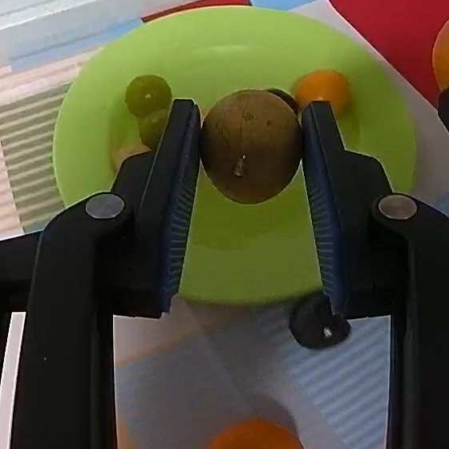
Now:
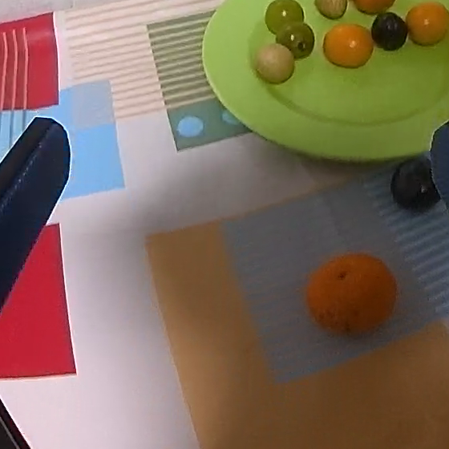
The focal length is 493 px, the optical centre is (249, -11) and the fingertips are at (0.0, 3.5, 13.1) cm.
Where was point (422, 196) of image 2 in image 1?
[327, 339]
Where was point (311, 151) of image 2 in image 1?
[196, 295]
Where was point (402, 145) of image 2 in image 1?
[297, 279]
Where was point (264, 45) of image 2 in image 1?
[126, 136]
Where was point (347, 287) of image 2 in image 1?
out of view
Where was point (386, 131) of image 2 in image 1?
[277, 249]
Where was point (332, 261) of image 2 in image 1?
[230, 430]
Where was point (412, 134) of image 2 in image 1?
[309, 257]
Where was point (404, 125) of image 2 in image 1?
[297, 240]
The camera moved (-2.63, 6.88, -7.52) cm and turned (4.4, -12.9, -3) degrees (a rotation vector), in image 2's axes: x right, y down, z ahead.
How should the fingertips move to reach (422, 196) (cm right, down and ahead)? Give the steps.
Match in image 1: (327, 339)
Lens distortion: too large to triangulate
Estimated depth ~ 23.8 cm
Right of the camera ~ 9.3 cm
Down from the camera ~ 11.2 cm
Offset = (right, down, depth) - fingertips = (9.3, 11.2, 23.8) - (0.0, 3.5, 13.1) = (9.3, 7.7, 10.7) cm
Between the fingers? no
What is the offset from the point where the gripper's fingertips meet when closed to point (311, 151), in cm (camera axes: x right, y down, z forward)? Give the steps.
Match in image 1: (196, 295)
Lens distortion: too large to triangulate
Estimated depth ~ 27.0 cm
Right of the camera ~ 3.5 cm
Down from the camera ~ 9.2 cm
Offset = (right, down, depth) - fingertips = (3.5, 9.2, 27.0) - (0.0, 3.5, 13.1) = (3.5, 5.7, 13.9) cm
Between the fingers? no
